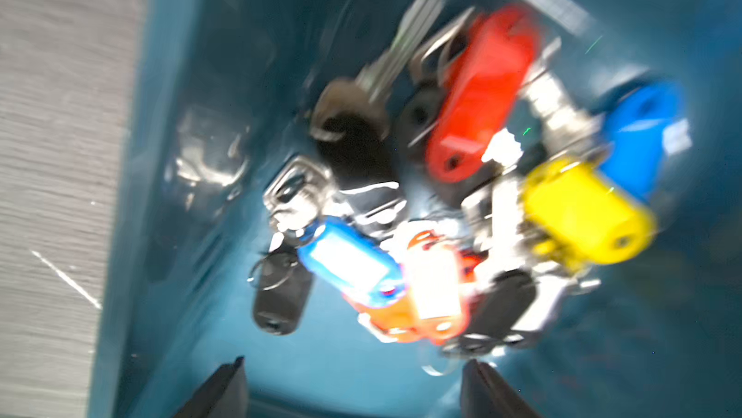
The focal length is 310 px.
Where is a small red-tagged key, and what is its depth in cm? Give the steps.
Pixel: (486, 75)
Endpoints: (447, 78), (512, 107)
Size in pixels = √((512 − 447)² + (107 − 78)²) = 71 px
Actual size ≈ 2.1 cm
Distance from the camera = focal length × actual size ÷ size in pixels = 310 × 2.1 ÷ 71 = 9.2 cm
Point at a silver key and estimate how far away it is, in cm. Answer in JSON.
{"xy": [356, 96], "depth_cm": 9.8}
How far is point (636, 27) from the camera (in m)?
0.09
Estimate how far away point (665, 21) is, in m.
0.09
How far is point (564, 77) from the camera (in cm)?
9.7
